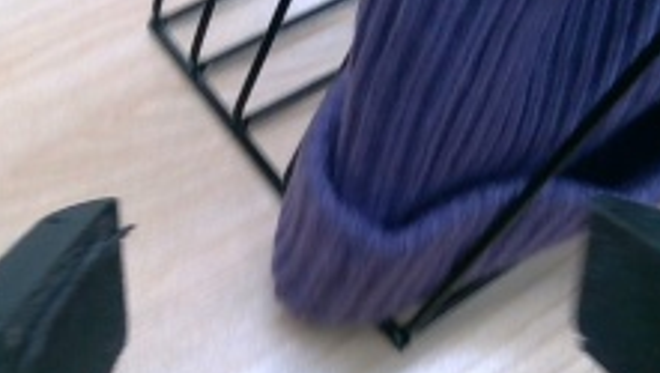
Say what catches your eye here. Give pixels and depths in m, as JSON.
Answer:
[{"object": "beanie", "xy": [548, 34], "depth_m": 0.133}]

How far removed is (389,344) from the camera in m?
0.193

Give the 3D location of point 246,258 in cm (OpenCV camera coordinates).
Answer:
(-2.7, 2.3, 20.5)

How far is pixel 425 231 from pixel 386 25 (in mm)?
50

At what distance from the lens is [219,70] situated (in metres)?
0.246

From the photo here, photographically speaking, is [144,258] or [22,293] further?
[144,258]

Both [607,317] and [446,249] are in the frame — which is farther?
[446,249]

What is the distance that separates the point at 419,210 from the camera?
5.96 inches

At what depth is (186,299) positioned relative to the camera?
0.643 ft

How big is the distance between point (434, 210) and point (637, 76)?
0.165ft

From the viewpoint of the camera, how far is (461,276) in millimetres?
174

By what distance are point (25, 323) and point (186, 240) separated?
142mm

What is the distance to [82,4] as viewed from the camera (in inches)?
10.31

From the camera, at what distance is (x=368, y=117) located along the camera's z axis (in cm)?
13.7

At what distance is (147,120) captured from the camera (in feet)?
0.760

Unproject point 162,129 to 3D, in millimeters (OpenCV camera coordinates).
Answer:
(-61, -20, 230)

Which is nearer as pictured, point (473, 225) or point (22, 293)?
point (22, 293)

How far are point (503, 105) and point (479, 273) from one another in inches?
2.55
